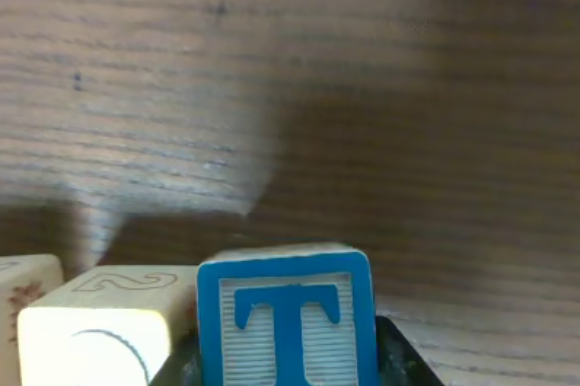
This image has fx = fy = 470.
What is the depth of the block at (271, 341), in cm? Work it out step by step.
Actual size ~ 3.0 cm
Edge pixels: (200, 346), (373, 334)
Apparent size = sqrt((373 - 200)**2 + (346 - 334)**2) = 173 px
Distance = focal length * actual size / apparent size = 470 * 3.0 / 173 = 8.2 cm
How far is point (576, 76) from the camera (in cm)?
10.2
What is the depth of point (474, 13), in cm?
10.2
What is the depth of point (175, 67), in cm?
11.1
